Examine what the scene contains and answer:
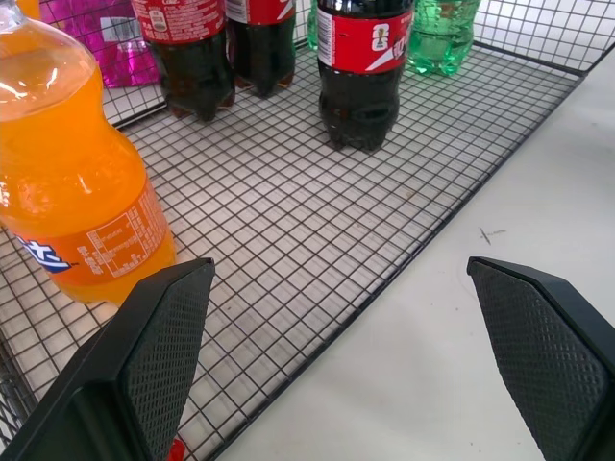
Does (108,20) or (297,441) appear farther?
(108,20)

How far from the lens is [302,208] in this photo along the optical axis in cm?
25.8

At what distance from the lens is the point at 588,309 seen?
7.0 cm

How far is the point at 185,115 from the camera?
319 millimetres

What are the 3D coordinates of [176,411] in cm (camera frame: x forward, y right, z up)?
(7.7, -2.6, -3.7)

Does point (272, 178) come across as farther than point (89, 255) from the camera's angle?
Yes

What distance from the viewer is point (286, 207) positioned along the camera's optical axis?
0.259 metres

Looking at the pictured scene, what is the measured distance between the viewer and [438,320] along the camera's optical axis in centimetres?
20.0

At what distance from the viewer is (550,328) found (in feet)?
0.235

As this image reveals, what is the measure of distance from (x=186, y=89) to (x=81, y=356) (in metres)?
0.271

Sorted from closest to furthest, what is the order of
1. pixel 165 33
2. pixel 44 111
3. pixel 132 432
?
pixel 132 432 < pixel 44 111 < pixel 165 33

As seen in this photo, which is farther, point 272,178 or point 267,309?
point 272,178

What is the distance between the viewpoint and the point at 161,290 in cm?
7.7

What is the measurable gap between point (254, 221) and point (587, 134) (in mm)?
280

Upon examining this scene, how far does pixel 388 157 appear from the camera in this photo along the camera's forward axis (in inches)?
11.53

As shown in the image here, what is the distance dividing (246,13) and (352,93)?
0.112 metres

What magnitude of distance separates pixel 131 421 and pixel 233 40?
1.036ft

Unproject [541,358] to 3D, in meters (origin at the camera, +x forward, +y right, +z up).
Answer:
(0.074, 0.046, -0.025)

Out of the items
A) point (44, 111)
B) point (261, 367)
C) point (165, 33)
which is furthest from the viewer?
point (165, 33)

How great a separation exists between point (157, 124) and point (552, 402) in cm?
33.4

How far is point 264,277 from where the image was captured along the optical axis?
22.2 centimetres

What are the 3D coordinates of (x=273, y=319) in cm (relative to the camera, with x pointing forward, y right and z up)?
(20.3, -1.7, -4.6)
